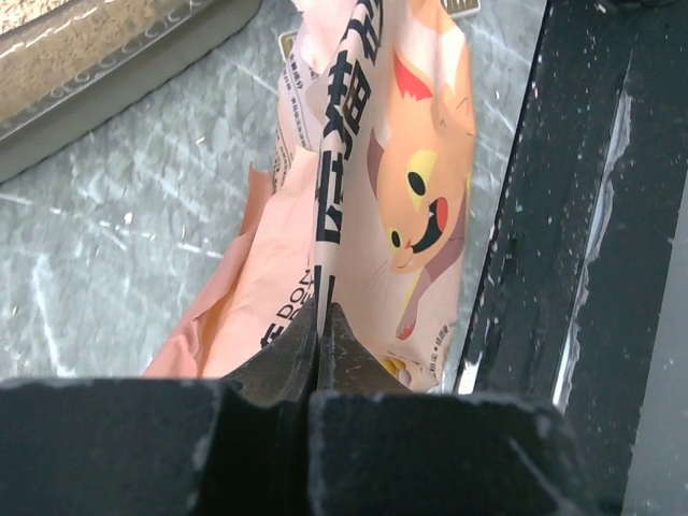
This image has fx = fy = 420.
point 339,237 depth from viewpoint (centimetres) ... 12.5
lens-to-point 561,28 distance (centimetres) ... 30.4
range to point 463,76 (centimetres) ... 19.5
